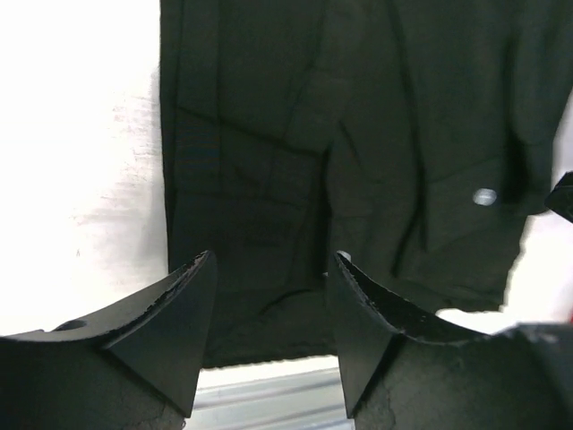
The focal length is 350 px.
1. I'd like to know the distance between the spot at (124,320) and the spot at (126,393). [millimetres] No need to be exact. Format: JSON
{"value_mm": 17}
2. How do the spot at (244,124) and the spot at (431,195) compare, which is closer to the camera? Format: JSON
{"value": "spot at (244,124)"}
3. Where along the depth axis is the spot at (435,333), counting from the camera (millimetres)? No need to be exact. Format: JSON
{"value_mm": 67}
